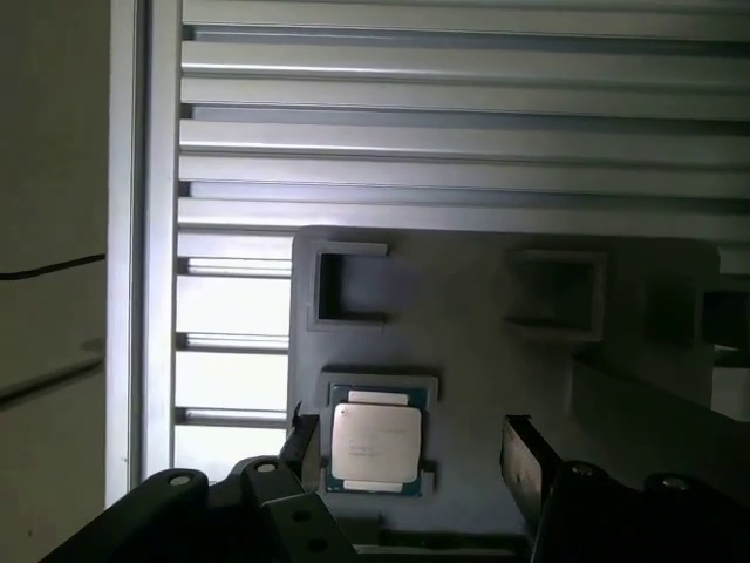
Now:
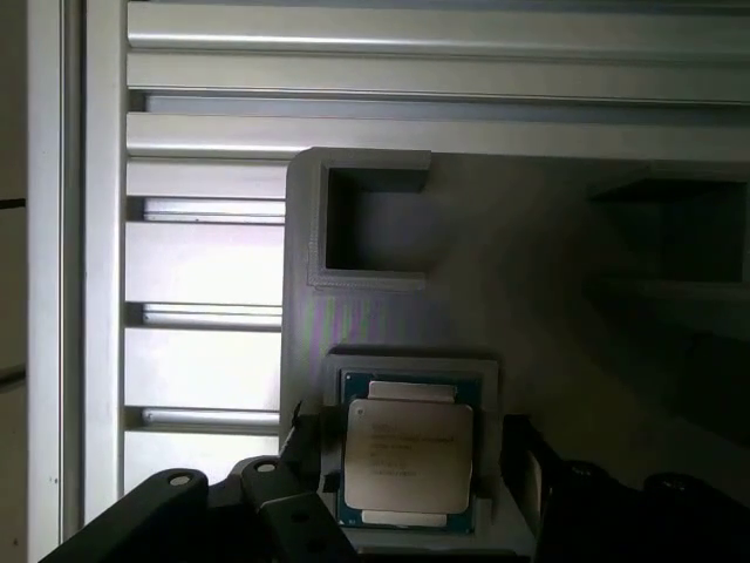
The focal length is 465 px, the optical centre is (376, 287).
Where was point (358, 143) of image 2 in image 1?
[343, 221]
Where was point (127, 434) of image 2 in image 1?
[176, 427]
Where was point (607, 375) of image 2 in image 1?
[519, 387]
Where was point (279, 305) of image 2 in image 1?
[287, 335]
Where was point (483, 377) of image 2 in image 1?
[427, 388]
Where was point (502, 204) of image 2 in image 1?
[444, 266]
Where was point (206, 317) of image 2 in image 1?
[234, 343]
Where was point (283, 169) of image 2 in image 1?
[290, 238]
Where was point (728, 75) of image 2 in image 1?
[606, 174]
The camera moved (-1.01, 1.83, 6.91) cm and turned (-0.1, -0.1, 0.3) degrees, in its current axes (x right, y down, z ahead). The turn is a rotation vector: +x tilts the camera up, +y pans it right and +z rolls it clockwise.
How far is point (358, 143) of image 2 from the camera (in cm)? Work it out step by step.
Match in image 1: (343, 221)
Lens distortion: small
Without the rotation = (343, 221) rotated by (0.1, 0.1, -0.3) degrees = (343, 220)
Shift in y = 220 − 143 = 77 px
Pixels from centre = 220 − 287 = -67 px
Depth = (focal length × move down − pixels from centre × move ahead) ÷ shift = (465 × 1.83 − (-67) × 6.91) ÷ 77 = (850.95 − (-462.97)) ÷ 77 = 1313.92 ÷ 77 = 17.1 cm
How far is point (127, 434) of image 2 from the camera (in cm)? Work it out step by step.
Match in image 1: (176, 427)
Lens distortion: small
Without the rotation = (176, 427) rotated by (0.1, 0.1, -0.3) degrees = (178, 427)
Shift in x = 178 − 127 = 51 px
Pixels from centre = 178 − 376 = -198 px
Depth = (focal length × move right − pixels from centre × move ahead) ÷ shift = (465 × (-1.01) − (-198) × 6.91) ÷ 51 = (-469.65 − (-1368.18)) ÷ 51 = 898.53 ÷ 51 = 17.6 cm
